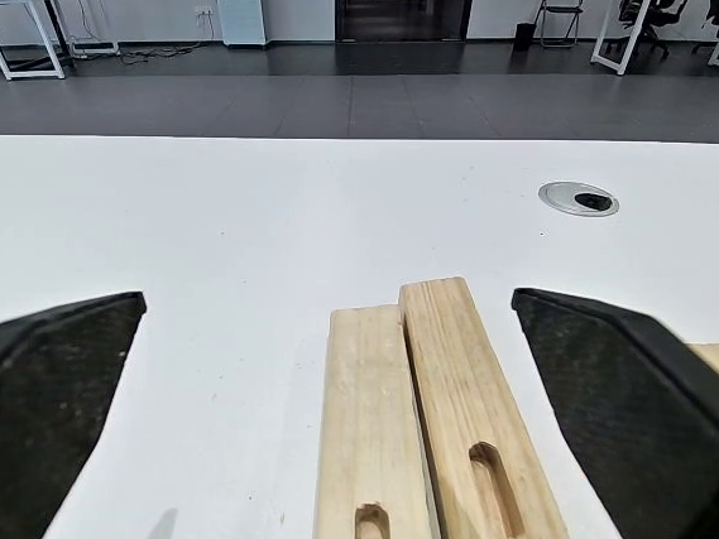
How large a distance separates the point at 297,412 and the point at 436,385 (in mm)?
64

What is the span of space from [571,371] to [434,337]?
0.10 meters

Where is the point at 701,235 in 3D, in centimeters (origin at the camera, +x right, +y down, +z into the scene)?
(26.7, -2.6, 30.4)

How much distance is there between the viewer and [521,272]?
26.4cm

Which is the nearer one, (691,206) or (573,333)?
(573,333)

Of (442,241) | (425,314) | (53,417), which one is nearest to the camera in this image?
(53,417)

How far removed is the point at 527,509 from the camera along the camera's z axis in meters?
0.12

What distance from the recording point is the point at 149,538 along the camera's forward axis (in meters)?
0.13

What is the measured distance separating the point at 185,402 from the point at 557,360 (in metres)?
0.16

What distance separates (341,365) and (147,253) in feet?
0.63

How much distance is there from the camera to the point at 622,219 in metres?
0.32

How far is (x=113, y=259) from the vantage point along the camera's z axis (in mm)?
277

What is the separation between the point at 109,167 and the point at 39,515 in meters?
0.43

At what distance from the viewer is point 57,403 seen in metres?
0.07

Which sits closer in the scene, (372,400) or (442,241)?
(372,400)

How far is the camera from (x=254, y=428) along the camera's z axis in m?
0.17

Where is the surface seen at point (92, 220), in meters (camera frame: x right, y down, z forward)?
(-0.224, -0.041, 0.323)

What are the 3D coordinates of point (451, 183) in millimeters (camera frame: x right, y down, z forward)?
(89, -82, 375)

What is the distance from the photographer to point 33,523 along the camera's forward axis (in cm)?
5.9

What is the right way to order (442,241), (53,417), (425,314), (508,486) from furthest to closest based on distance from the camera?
(442,241)
(425,314)
(508,486)
(53,417)

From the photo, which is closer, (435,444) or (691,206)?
(435,444)

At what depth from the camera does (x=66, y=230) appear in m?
0.31

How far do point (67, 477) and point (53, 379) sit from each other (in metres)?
0.02
